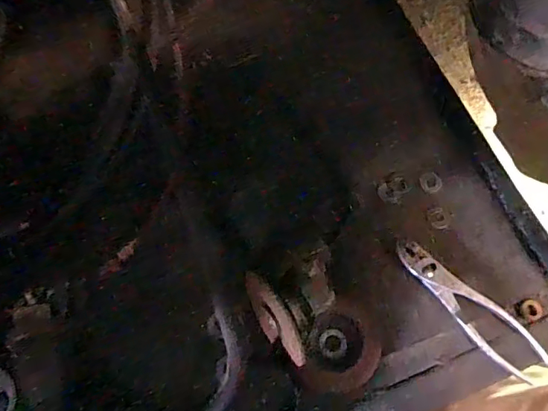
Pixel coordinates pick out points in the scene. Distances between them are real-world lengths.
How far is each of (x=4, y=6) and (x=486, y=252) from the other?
1.715 feet

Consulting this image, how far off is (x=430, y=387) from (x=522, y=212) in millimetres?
221

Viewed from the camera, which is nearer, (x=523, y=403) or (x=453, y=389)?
(x=453, y=389)

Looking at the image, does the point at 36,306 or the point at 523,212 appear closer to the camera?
the point at 36,306

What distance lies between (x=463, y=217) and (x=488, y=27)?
0.239 meters

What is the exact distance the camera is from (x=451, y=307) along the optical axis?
49.8cm

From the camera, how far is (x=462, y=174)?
563 mm

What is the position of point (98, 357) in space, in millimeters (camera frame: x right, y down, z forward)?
(-178, 155, 523)

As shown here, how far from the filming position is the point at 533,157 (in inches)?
27.13

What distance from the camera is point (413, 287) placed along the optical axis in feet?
1.705

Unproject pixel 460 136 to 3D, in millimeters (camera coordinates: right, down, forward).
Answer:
(220, -81, 573)

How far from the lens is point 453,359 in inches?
19.48

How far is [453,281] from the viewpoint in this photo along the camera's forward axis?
0.511 m

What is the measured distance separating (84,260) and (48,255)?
43mm

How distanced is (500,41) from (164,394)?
57.0 centimetres

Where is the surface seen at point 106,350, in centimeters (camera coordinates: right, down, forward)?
(-17.3, 15.0, 52.9)

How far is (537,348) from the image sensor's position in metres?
0.478

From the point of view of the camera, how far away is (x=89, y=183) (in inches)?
20.65

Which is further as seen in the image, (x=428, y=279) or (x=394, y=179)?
(x=394, y=179)

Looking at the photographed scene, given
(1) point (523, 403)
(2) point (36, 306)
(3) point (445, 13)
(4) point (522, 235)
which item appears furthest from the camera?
(3) point (445, 13)

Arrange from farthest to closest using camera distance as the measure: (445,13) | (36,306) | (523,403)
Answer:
(445,13) → (523,403) → (36,306)

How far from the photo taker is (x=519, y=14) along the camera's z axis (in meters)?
0.553

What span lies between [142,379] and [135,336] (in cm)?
4.9
